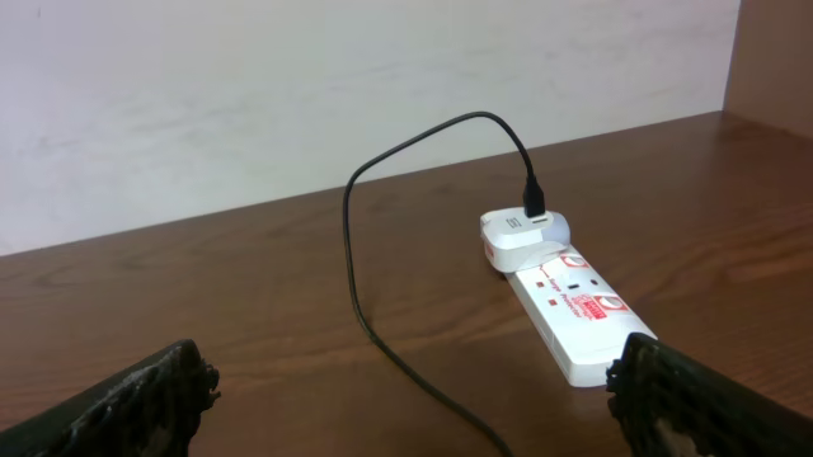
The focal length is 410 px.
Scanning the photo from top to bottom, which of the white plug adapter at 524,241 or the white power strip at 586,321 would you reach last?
the white power strip
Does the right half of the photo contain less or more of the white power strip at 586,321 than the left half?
more
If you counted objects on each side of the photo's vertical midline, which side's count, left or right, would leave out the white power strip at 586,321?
left
